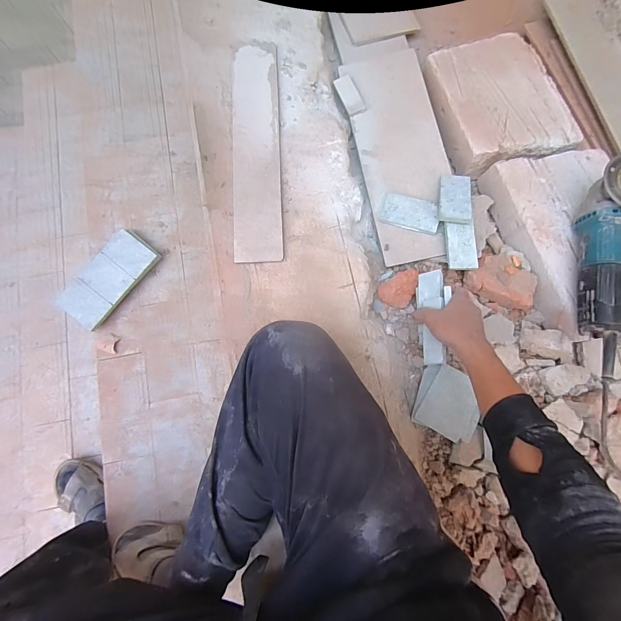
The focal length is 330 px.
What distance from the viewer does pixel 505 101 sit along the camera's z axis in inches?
23.81

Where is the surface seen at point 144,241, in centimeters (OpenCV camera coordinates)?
(-36.1, -14.9, 71.5)

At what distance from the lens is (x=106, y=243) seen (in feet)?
2.326

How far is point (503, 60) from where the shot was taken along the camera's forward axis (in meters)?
0.624

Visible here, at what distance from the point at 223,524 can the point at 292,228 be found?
0.438 meters

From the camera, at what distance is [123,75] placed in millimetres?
824

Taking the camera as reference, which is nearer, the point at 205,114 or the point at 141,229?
the point at 205,114

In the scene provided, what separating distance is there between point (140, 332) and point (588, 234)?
2.711 ft

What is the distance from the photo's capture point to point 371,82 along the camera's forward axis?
25.39 inches

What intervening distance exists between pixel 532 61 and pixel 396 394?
2.212 ft

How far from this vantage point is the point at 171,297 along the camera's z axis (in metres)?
0.703

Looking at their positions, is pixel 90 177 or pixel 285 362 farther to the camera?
pixel 90 177

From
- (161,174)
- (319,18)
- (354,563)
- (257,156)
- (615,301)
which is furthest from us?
(161,174)

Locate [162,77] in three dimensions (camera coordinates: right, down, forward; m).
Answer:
(-0.367, -0.579, 0.815)

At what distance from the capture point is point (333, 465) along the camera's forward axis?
337 mm

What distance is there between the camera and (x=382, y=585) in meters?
0.319

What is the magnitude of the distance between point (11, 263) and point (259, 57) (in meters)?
1.144

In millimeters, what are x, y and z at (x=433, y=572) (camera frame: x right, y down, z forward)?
(127, 271, 339)

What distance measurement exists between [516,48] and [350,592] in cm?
90.4

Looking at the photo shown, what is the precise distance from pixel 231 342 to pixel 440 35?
808 mm

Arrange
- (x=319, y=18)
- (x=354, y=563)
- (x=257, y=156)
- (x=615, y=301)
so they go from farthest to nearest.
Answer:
(x=319, y=18)
(x=257, y=156)
(x=615, y=301)
(x=354, y=563)

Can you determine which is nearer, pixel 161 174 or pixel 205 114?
pixel 205 114

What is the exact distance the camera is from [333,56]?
705 mm
